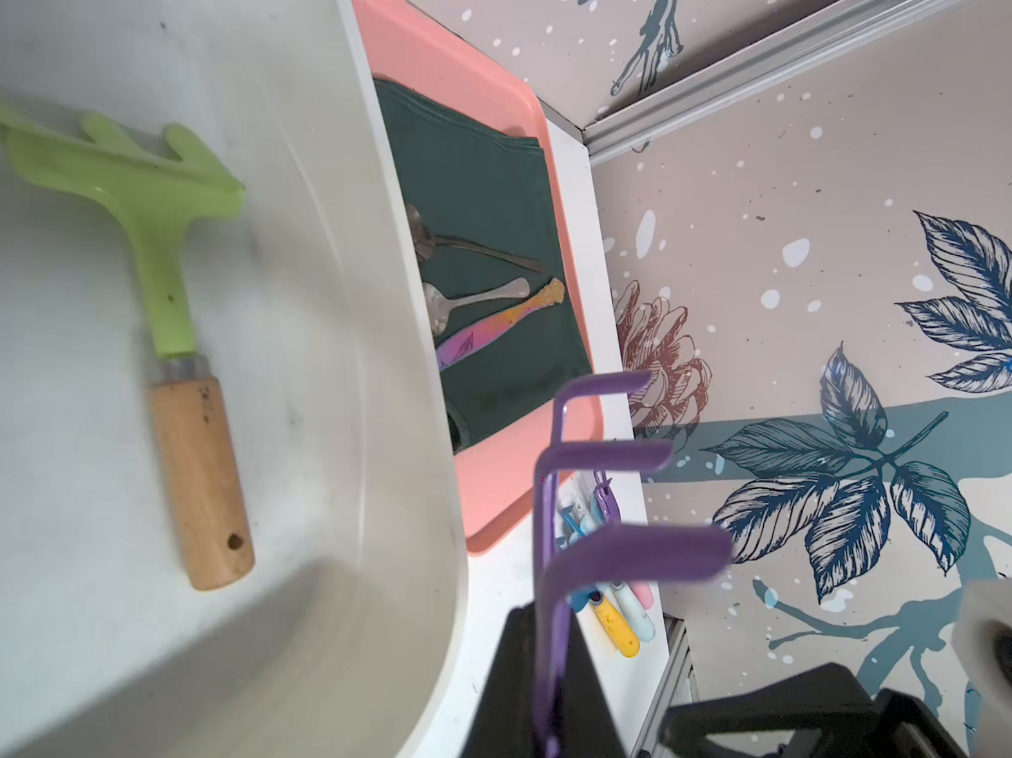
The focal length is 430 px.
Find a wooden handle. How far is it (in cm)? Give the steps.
Position in the image: (186, 404)
Edges: (182, 380), (223, 585)
Size in pixels = sqrt((223 - 182)^2 + (585 - 380)^2) = 209 px
True size: about 7.8 cm
Distance = focal length * true size / size in pixels = 430 * 7.8 / 209 = 16.0 cm
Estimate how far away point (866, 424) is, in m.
0.552
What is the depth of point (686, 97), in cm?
59.2
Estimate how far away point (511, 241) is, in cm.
41.0
